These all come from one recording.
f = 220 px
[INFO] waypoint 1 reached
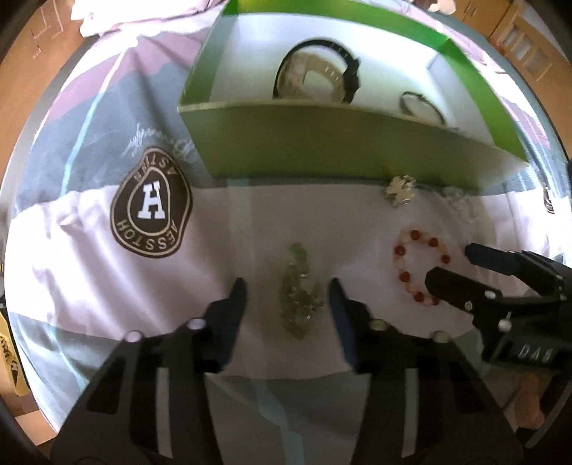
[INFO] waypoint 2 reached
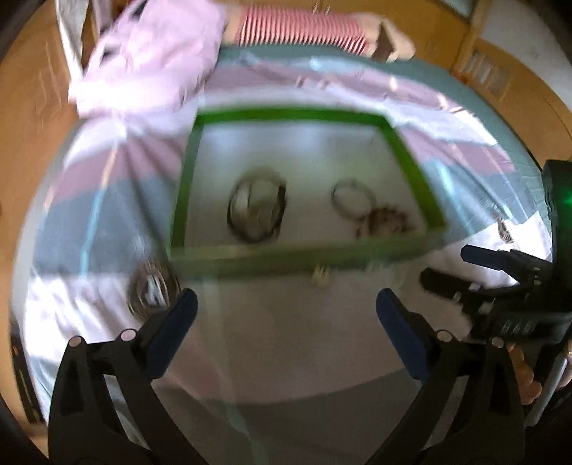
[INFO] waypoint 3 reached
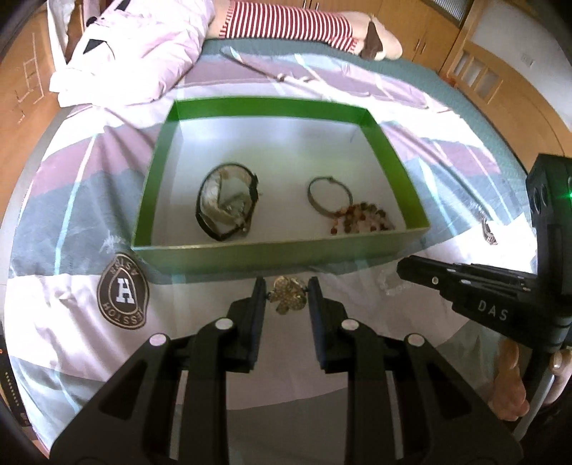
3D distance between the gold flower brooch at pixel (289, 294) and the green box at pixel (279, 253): 5.7 cm
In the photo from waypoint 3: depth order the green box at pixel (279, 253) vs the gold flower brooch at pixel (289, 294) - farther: the green box
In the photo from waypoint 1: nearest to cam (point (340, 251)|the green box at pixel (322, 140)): the green box at pixel (322, 140)
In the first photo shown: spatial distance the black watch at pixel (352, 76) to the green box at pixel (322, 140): 7.7 cm
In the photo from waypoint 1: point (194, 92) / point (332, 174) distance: 10.3 cm
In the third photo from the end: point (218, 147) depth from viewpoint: 11.0 cm
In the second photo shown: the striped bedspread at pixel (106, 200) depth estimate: 25.5 cm
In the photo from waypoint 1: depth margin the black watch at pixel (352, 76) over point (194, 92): 3.9 cm
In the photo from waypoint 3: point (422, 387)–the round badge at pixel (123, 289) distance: 25.5 cm
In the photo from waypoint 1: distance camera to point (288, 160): 12.9 cm
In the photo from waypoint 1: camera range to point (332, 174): 14.8 cm
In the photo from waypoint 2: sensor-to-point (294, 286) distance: 22.5 cm
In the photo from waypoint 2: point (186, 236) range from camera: 20.8 cm
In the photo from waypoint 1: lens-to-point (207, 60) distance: 10.1 cm
